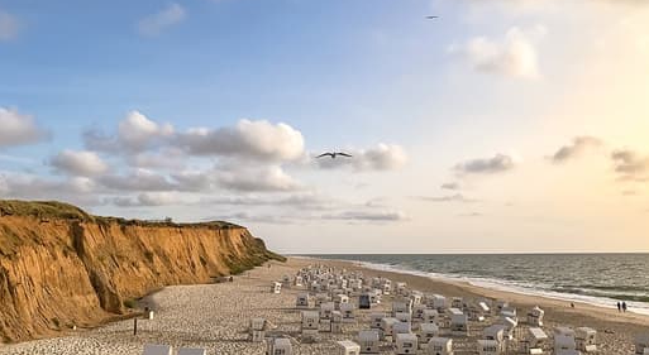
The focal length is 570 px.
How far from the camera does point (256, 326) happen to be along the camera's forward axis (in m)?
24.2

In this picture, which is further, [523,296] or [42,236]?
[523,296]

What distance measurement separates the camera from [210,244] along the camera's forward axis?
239 feet

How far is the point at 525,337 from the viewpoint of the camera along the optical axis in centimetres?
2558

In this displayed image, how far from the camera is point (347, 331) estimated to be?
91.9 ft

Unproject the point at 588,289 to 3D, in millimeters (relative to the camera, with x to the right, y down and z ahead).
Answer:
(30895, 13210, 67533)

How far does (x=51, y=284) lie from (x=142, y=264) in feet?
61.9

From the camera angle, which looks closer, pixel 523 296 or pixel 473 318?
pixel 473 318

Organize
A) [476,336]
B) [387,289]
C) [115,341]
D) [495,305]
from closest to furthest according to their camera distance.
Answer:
[115,341] → [476,336] → [495,305] → [387,289]

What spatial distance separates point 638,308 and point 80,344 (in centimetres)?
4383

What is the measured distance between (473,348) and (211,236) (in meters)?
56.6

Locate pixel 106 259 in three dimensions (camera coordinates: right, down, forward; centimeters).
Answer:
(-1483, 561, 3805)

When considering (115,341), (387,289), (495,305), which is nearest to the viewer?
(115,341)

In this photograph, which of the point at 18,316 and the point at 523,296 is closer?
the point at 18,316

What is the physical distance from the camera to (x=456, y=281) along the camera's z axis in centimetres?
7691

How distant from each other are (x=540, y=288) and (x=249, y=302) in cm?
4218

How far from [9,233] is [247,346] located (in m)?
13.0

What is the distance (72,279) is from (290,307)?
1413 cm

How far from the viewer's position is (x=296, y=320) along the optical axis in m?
31.6

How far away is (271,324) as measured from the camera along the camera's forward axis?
97.0ft

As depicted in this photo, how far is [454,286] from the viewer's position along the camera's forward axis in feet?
214

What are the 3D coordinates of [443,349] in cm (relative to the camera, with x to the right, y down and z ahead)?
(429, 622, 2056)

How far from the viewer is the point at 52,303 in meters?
26.2
